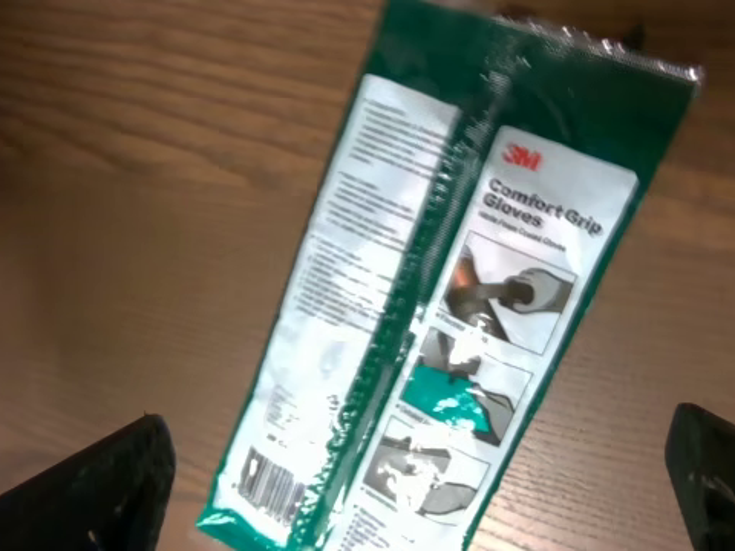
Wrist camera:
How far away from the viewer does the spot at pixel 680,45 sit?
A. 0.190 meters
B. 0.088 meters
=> A
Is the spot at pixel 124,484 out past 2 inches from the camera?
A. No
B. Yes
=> B
